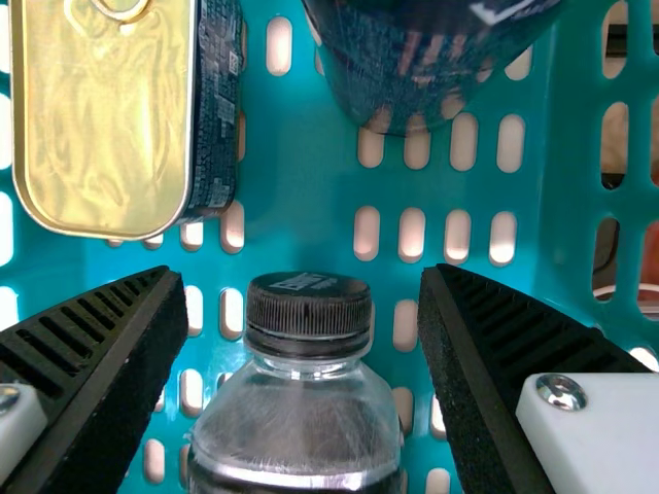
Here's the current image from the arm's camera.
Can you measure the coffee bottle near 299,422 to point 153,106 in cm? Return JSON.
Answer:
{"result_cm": 9.8}
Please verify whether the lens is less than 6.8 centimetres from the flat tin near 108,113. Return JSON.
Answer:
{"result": false}
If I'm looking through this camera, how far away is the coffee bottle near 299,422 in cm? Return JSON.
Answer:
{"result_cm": 10.9}
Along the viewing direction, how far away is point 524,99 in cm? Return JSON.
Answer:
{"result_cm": 15.2}
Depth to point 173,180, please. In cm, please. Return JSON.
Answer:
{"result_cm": 11.7}
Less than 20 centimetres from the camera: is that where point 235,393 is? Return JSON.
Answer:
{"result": true}
